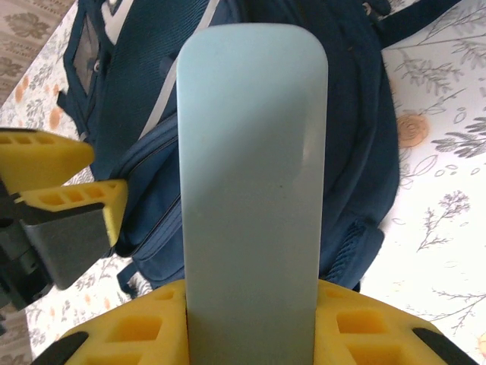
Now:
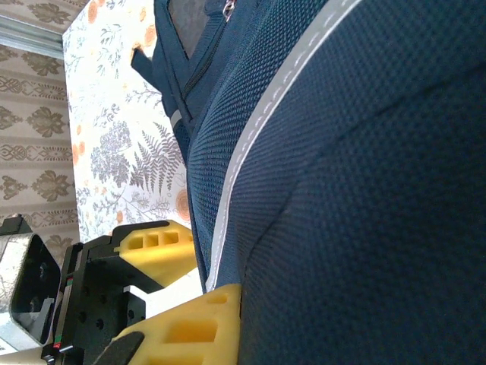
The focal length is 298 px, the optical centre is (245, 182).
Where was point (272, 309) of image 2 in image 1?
on the gripper
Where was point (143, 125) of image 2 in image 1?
hidden
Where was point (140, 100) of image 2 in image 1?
hidden
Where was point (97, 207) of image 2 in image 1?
hidden
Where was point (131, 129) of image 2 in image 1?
hidden
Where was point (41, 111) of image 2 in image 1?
out of view
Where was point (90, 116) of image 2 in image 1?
hidden
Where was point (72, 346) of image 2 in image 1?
out of view
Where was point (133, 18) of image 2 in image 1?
[49, 94]
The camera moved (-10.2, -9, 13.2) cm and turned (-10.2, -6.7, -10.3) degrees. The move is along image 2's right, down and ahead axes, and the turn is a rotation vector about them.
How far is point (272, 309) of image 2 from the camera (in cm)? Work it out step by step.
Same point in image 1: it moves with the camera, so can't triangulate
Depth: about 5.9 cm
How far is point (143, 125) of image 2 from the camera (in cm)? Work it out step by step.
Same point in image 1: hidden, so can't triangulate
Depth: about 42.3 cm
